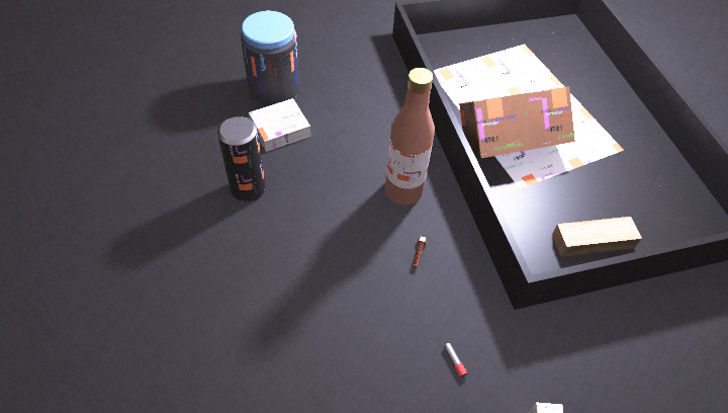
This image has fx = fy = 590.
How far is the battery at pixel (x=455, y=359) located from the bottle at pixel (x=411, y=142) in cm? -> Somewhere around 28.8 centimeters.
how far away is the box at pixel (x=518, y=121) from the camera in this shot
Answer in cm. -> Around 90.7 centimeters.
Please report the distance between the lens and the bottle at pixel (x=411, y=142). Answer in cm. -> It's roughly 79.2 centimeters from the lens.
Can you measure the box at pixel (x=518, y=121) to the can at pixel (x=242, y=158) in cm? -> Just about 42.1 centimeters.
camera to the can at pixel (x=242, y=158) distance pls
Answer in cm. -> Roughly 81.2 centimeters.
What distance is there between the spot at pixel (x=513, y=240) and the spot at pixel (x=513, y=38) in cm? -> I get 53.1 centimeters.
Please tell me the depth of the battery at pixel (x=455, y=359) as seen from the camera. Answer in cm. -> Its depth is about 75.0 centimeters.
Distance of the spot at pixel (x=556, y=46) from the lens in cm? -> 114.1 centimeters, roughly.
